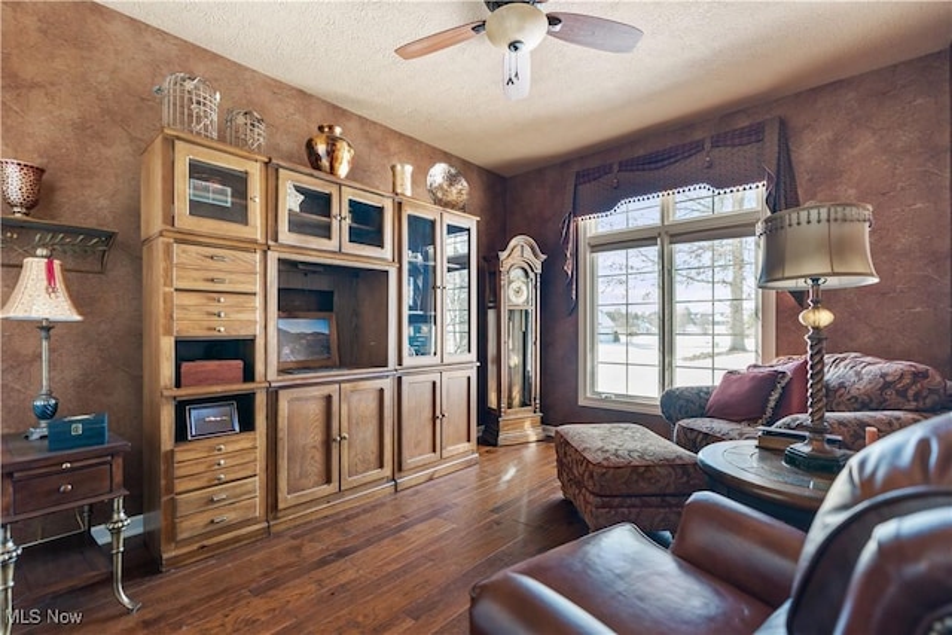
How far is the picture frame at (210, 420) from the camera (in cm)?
224.2
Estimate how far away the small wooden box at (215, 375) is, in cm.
221.3
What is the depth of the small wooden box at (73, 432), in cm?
172.9
